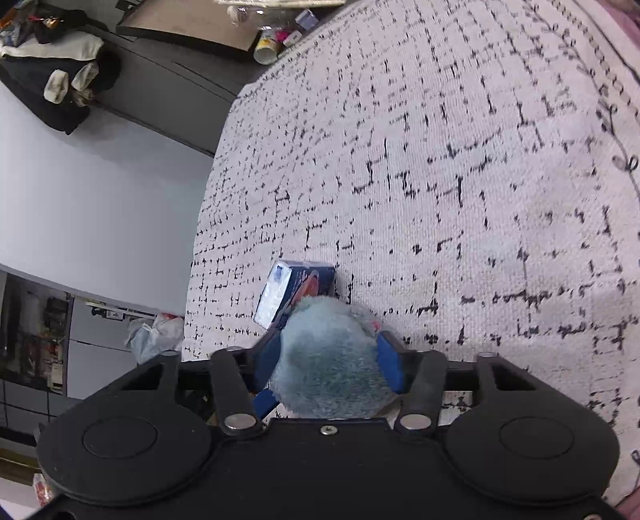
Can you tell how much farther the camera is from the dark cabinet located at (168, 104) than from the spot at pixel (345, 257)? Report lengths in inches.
It's 35.1 inches deeper.
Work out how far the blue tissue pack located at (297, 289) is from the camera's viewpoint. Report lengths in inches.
About 8.4 inches.
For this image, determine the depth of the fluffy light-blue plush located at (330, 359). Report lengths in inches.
The depth is 5.8 inches.
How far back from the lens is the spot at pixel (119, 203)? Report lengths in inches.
I'd say 44.9 inches.
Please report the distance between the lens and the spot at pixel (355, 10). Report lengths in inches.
I'd say 13.7 inches.
